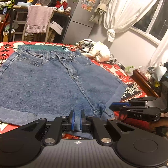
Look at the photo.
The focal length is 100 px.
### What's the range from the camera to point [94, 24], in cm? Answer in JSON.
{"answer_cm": 169.6}

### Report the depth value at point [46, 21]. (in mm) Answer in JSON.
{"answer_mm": 922}

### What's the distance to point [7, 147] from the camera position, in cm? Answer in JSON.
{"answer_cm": 3.5}

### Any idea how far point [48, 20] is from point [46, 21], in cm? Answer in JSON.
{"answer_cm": 2.3}

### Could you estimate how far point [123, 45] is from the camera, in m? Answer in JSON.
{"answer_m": 1.353}

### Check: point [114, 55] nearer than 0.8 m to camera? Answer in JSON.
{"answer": false}

